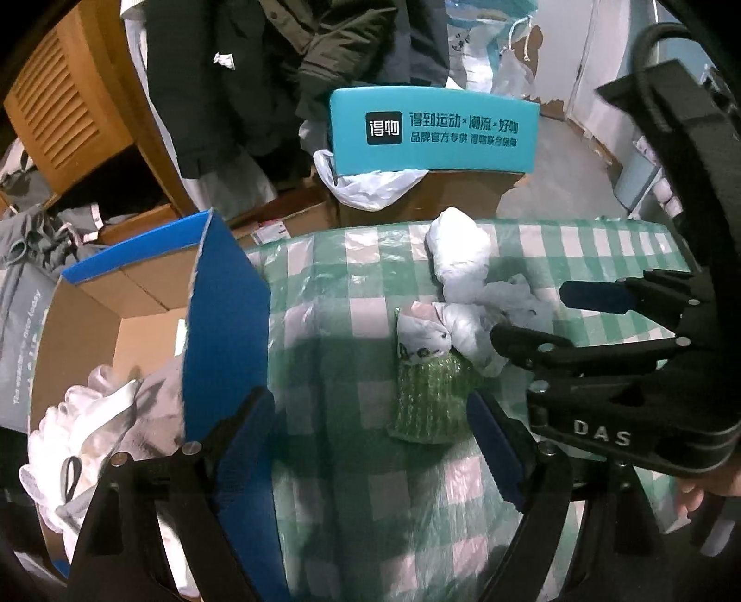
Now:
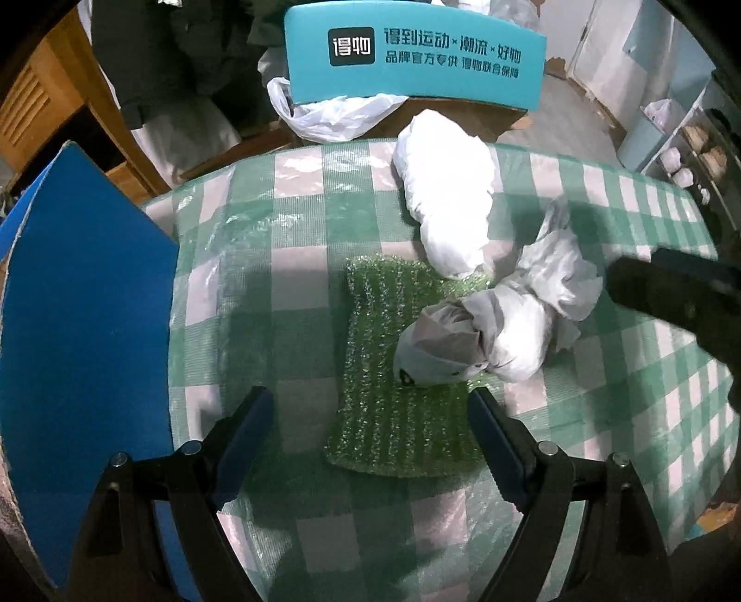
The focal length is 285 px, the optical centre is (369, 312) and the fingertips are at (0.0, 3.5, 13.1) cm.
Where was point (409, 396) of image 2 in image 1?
[438, 390]
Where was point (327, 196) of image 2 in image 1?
[383, 263]
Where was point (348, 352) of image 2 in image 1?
[401, 364]
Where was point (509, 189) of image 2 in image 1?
[502, 253]
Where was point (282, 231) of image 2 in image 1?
[355, 287]
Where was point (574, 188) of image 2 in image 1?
[553, 246]
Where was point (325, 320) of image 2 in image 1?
[387, 344]
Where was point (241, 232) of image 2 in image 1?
[328, 286]
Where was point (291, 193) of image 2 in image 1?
[358, 260]
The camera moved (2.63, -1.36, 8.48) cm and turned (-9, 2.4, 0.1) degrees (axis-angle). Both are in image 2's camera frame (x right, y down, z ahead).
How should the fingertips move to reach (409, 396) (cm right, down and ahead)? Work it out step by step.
Match in image 1: (438, 390)
Lens distortion: small
Corrected for the turn = (438, 390) rotated by (9, -2.4, -0.1) degrees = (424, 343)
Shift in y = 343 - 396 = -53 px
Pixels from centre = 343 - 312 = 31 px
Depth = (focal length * move down - pixels from centre * move ahead) / shift = (285 * (-1.36) - 31 * 8.48) / (-53) = (-387.6 - 262.88) / (-53) = -650.48 / (-53) = 12.3 cm
Right of the camera: about 1.8 cm
Down from the camera: about 3.8 cm
From the fingertips = (right, down, depth) - fingertips = (1.8, 3.8, 12.3) - (0.0, 3.5, 13.1) = (1.8, 0.3, -0.8) cm
Between the fingers? yes
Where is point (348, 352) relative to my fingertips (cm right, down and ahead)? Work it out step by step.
Match in image 1: (401, 364)
Lens distortion: small
Corrected for the turn = (401, 364) rotated by (9, -2.4, -0.1) degrees = (389, 319)
Shift in x = 389 - 348 = 41 px
Pixels from centre = 389 - 369 = 20 px
Depth = (focal length * move right - pixels from centre * move ahead) / shift = (285 * 2.63 - 20 * 8.48) / 41 = (749.55 - 169.6) / 41 = 579.95 / 41 = 14.1 cm
Right of the camera = (x - centre x) * depth / focal length = (348 - 369) * 14.1 / 285 = -1.0 cm
Down from the camera = (y - centre y) * depth / focal length = (352 - 312) * 14.1 / 285 = 2.0 cm
From the fingertips = (right, down, depth) - fingertips = (-1.0, 2.0, 14.1) - (0.0, 3.5, 13.1) = (-1.0, -1.5, 1.0) cm
Between the fingers? maybe
